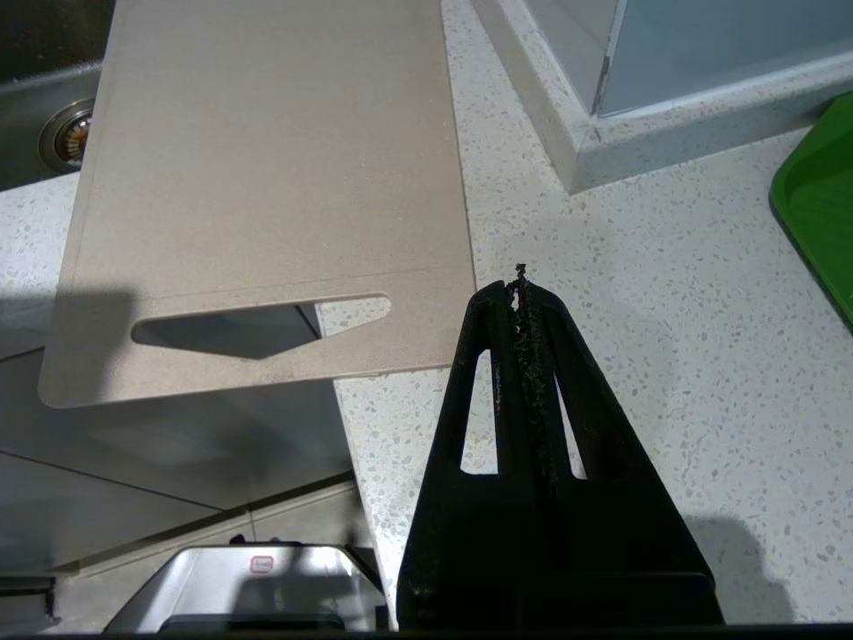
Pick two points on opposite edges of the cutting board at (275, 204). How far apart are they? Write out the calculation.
Real size ~ 26.0 cm
Opposite edges: (75, 204), (465, 204)
Size in the image = 465 - 75 = 390 px
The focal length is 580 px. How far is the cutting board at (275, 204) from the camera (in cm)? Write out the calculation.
Depth = focal length * real size / size in the image = 580 * 26.0 / 390 = 38.7 cm
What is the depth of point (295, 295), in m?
0.35
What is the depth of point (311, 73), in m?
0.42
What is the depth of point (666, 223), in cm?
36.9
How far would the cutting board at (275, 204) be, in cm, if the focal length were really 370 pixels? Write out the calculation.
Depth = focal length * real size / size in the image = 370 * 26.0 / 390 = 24.7 cm
